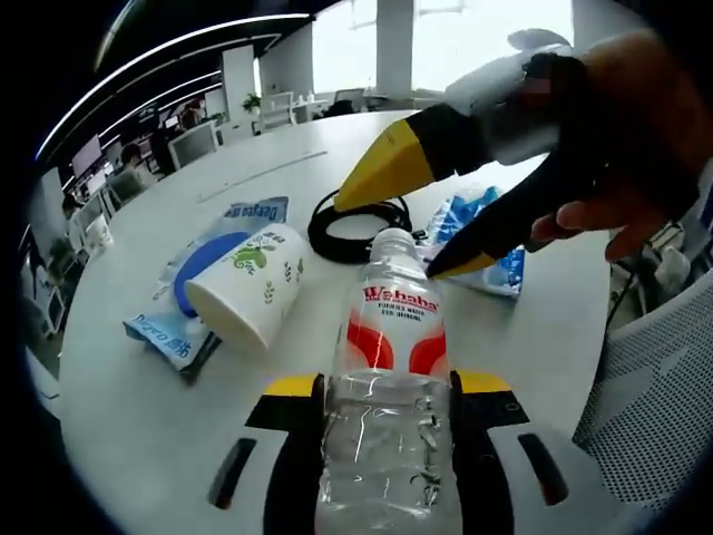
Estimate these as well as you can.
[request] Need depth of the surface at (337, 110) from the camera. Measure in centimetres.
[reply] 215.7
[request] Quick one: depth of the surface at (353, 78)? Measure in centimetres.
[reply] 263.5
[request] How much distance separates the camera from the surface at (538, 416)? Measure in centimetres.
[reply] 10.8
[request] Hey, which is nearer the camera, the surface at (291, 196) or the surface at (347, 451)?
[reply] surface at (347, 451)
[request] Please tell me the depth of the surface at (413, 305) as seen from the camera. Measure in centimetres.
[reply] 10.7
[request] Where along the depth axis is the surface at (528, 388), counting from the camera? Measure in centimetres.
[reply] 12.4
